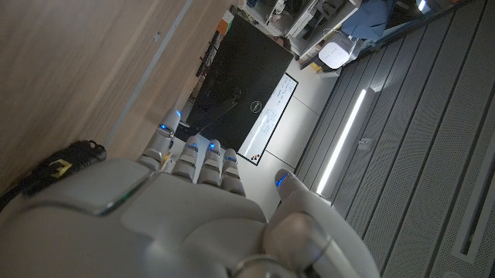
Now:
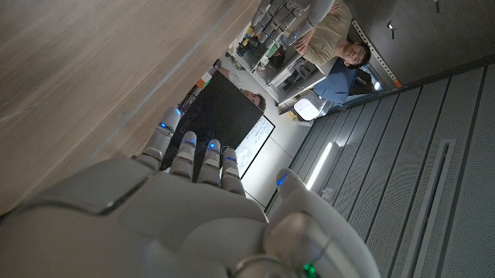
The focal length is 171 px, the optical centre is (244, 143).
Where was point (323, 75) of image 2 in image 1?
[354, 6]
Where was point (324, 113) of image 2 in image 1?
[354, 56]
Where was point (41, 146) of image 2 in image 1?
[81, 47]
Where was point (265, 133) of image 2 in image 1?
[288, 92]
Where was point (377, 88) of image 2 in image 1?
[423, 10]
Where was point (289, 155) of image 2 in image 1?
[315, 112]
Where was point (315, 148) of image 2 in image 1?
[345, 100]
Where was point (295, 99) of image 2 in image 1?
[319, 46]
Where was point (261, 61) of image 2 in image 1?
[276, 7]
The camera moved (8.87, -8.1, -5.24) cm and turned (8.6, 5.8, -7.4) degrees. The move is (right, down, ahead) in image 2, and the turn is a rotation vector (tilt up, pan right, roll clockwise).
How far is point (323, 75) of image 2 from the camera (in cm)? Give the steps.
In image 1: (354, 6)
Lens distortion: small, but non-square pixels can throw off triangulation
Estimated depth ≈ 171.2 cm
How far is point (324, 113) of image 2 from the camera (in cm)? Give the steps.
In image 1: (354, 56)
Lens distortion: small, but non-square pixels can throw off triangulation
Estimated depth ≈ 218.3 cm
